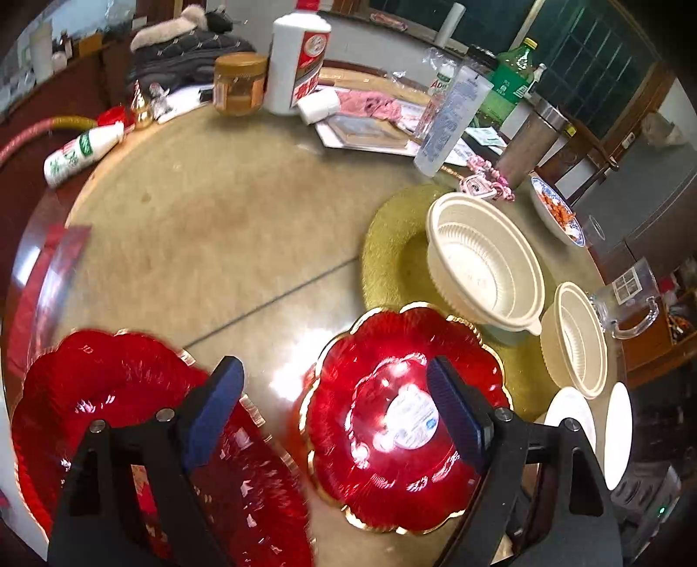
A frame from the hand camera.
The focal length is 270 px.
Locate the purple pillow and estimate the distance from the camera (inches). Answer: This image doesn't seem to have a purple pillow in it.
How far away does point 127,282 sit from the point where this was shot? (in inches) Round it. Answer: Somewhere near 7 in.
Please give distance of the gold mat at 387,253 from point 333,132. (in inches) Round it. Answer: Around 8 in.
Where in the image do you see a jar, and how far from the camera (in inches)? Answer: 239,83, 10 in
